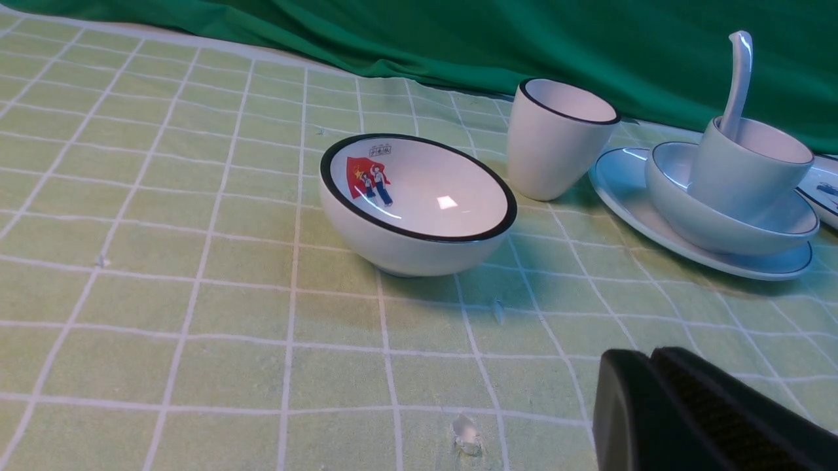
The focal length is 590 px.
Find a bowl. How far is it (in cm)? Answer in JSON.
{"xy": [420, 207], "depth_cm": 38.4}
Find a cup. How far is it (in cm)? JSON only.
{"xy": [563, 120], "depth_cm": 40.9}
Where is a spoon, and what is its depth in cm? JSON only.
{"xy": [740, 38], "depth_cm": 43.0}
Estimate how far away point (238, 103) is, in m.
0.480
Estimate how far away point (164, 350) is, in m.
0.268
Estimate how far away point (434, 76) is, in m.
0.607
